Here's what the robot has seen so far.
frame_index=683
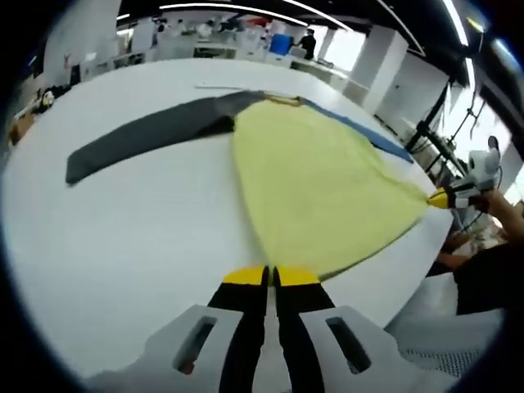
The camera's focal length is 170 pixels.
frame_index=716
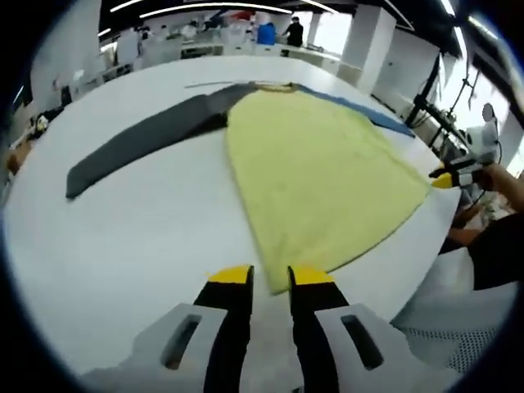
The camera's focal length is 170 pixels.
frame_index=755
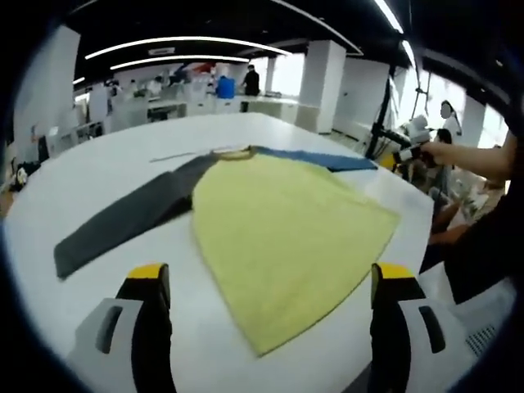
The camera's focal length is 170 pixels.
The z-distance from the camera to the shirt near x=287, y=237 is 9.6 inches.
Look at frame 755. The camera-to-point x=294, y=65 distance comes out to 171.7 inches.
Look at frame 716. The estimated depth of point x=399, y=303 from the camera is 4.7 inches.
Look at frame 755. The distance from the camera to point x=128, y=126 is 47.6 inches.
